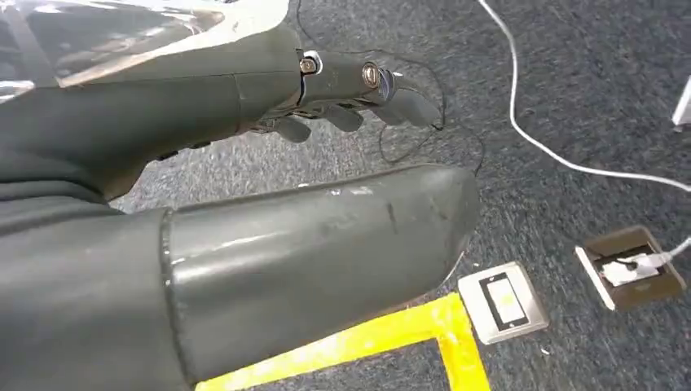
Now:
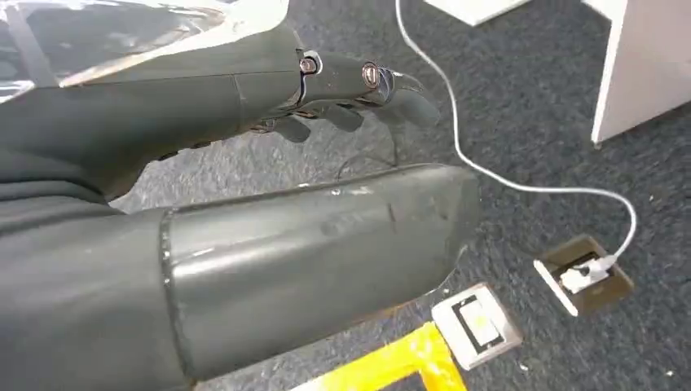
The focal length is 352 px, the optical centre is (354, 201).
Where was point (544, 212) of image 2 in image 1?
[598, 196]
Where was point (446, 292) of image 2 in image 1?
[475, 265]
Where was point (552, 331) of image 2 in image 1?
[583, 321]
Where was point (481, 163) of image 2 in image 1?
[535, 135]
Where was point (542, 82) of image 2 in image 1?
[624, 48]
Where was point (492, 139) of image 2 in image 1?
[552, 110]
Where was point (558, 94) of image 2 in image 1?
[641, 64]
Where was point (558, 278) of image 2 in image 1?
[600, 268]
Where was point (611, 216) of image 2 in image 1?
[675, 209]
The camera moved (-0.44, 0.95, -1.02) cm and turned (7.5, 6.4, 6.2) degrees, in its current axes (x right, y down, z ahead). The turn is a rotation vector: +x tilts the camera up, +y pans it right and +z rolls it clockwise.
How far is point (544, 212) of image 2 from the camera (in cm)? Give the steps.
Same point in image 1: (598, 196)
Lens distortion: small
Corrected for the turn = (598, 196) rotated by (-7.5, -6.4, -6.2) degrees = (545, 218)
Shift in y = 218 - 212 = 6 px, too small to triangulate
Depth ≈ 58.7 cm
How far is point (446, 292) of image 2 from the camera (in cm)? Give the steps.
Same point in image 1: (475, 265)
Lens distortion: small
Corrected for the turn = (475, 265) rotated by (-7.5, -6.4, -6.2) degrees = (444, 300)
Shift in y = 300 - 292 = 8 px, too small to triangulate
Depth ≈ 56.2 cm
